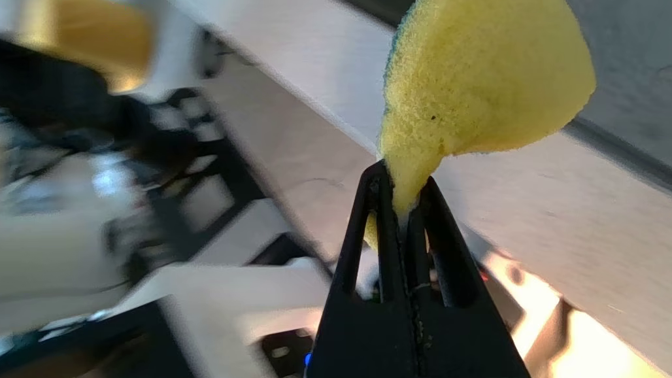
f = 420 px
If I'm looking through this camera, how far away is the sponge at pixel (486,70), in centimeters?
10.1 cm from the camera.
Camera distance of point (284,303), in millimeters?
Point (284,303) sits about 368 mm away.
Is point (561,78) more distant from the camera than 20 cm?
No.
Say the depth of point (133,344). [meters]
Somewhere near 0.227 m.
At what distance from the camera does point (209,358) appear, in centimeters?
I'd say 24.6 cm.
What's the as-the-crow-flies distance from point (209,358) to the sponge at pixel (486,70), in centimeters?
Somewhere around 22.4 cm.
